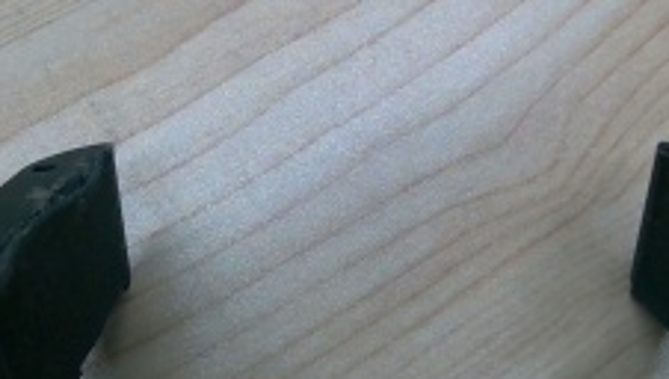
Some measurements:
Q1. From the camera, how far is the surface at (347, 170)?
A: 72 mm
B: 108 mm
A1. B

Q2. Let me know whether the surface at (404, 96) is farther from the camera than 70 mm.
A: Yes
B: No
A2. A

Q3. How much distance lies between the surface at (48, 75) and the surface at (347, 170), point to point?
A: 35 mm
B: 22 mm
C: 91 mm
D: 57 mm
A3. D

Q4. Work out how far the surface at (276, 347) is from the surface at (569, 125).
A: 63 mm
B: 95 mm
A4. A

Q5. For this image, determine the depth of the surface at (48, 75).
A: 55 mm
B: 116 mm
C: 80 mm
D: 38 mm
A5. B

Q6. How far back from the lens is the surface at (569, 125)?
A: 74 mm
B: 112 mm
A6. B

